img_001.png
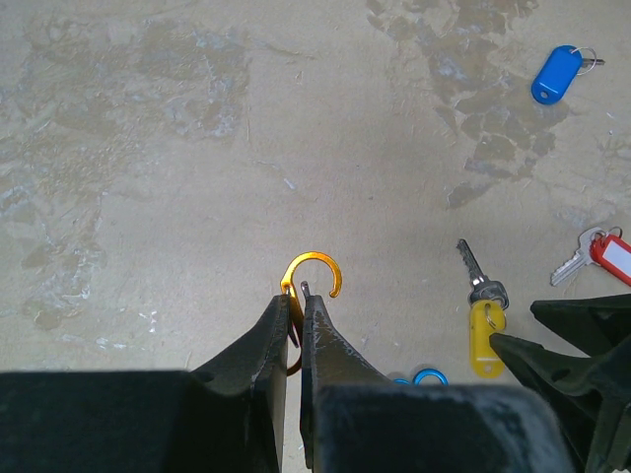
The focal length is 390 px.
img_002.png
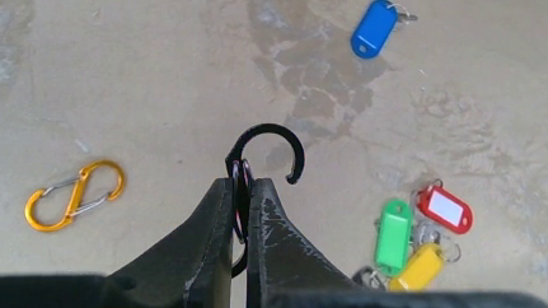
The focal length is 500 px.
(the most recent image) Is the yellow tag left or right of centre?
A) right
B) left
A
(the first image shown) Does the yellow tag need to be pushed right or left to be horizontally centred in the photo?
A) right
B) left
B
